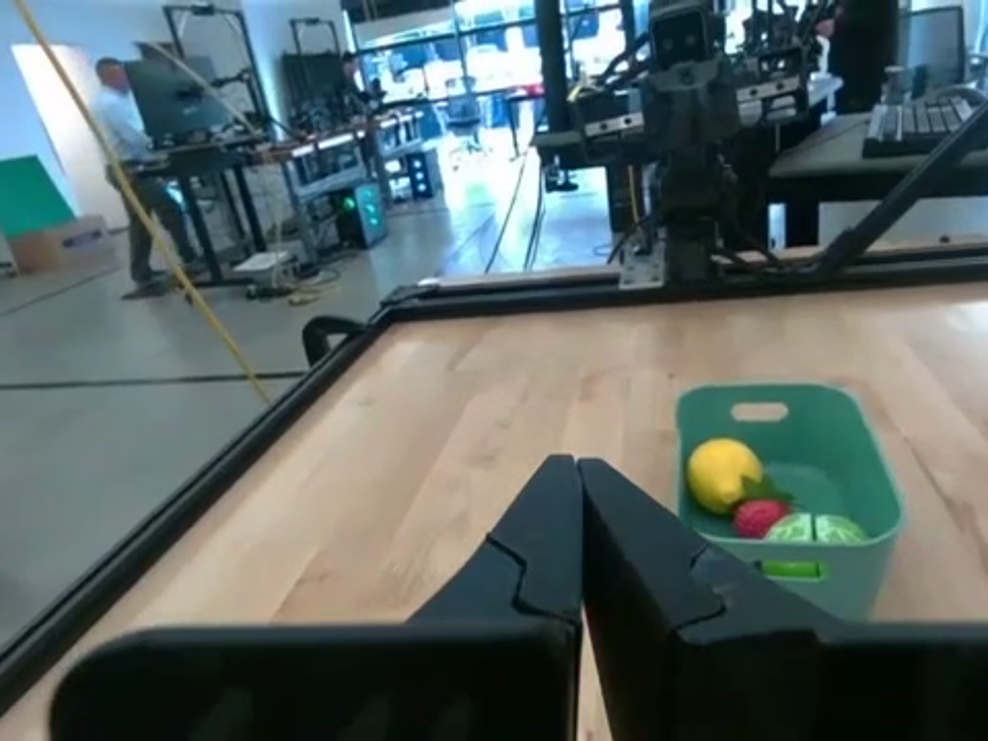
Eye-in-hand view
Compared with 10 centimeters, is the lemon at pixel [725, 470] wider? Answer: No
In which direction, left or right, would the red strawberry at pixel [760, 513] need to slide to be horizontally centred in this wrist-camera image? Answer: Left
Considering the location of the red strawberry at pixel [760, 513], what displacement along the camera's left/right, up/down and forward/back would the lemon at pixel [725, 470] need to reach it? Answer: 1.1 centimeters to the right; 1.9 centimeters down; 2.5 centimeters back
